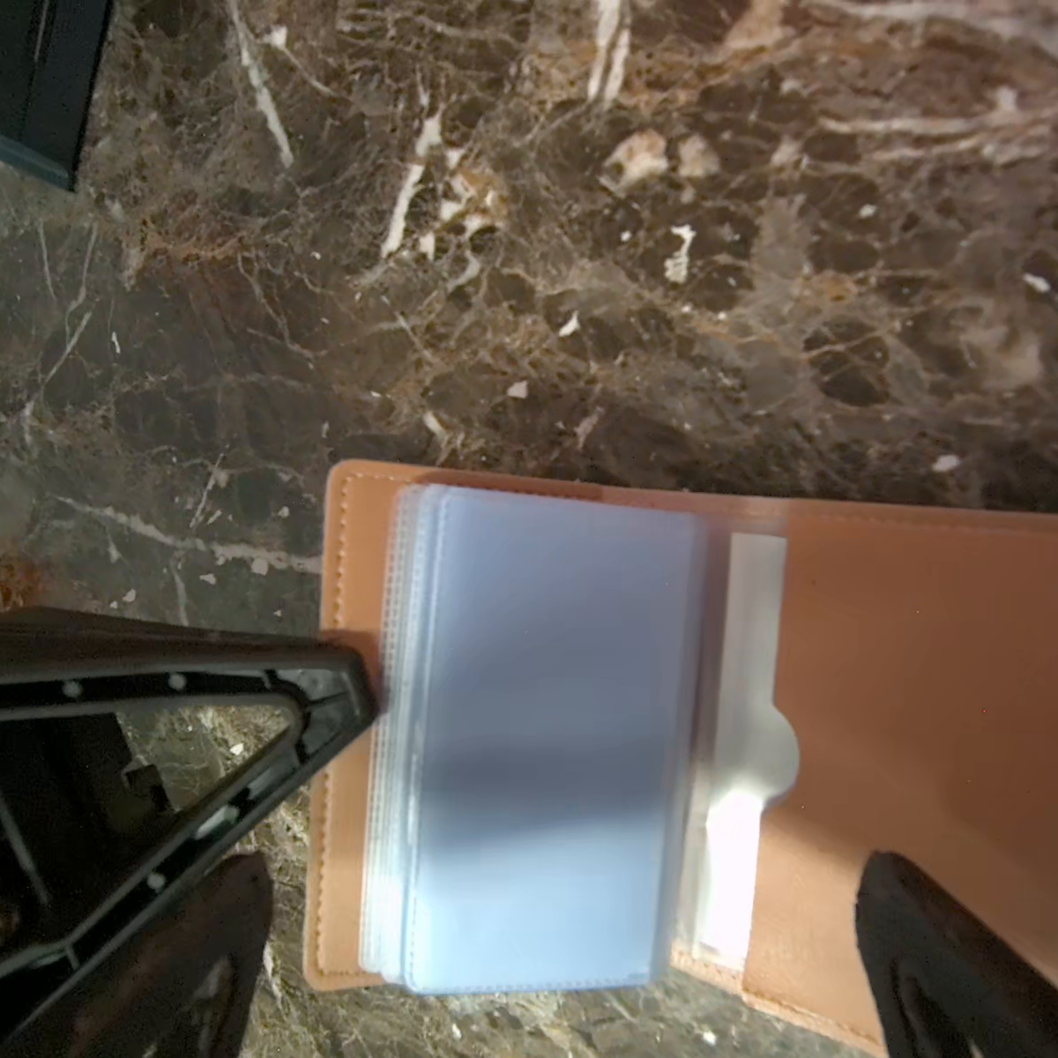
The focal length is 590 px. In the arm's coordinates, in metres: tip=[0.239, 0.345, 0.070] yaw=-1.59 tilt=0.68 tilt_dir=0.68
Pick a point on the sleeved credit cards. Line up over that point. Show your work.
Sleeved credit cards: pixel (544, 733)
Going straight down, the gripper lands at: (616, 822)
Offset right in the picture: about -0.012 m
Offset up in the picture: about 0.017 m
Picture right, in the arm's axes = (cos(yaw), sin(yaw)) = (cos(-1.59), sin(-1.59)) = (-0.019, -1.000)
Picture up, in the arm's axes = (-sin(yaw), cos(yaw)) = (1.000, -0.019)
Move = offset right * picture right + offset up * picture up = -0.012 * (-0.019, -1.000) + 0.017 * (1.000, -0.019) = (0.017, 0.012) m
Target = tip + move = (0.239, 0.345) + (0.017, 0.012) = (0.256, 0.357) m
Length of the move = sqrt(0.017^2 + 0.012^2) = 0.021 m
Lined up already (within 0.02 m)? 0.021 >= 0.02, so no
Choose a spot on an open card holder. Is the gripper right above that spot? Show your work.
Open card holder: pixel (956, 686)
Going straight down, the gripper lands at: (616, 822)
Offset right in the picture: about 0.060 m
Offset up in the picture: about 0.026 m
Picture right, in the arm's axes = (cos(yaw), sin(yaw)) = (cos(-1.59), sin(-1.59)) = (-0.019, -1.000)
Picture up, in the arm's axes = (-sin(yaw), cos(yaw)) = (1.000, -0.019)
Move = offset right * picture right + offset up * picture up = 0.060 * (-0.019, -1.000) + 0.026 * (1.000, -0.019) = (0.025, -0.060) m
Target = tip + move = (0.239, 0.345) + (0.025, -0.060) = (0.264, 0.285) m
Length of the move = sqrt(0.025^2 + (-0.060)^2) = 0.065 m
Lined up (within 0.02 m)? 0.065 >= 0.02, so no
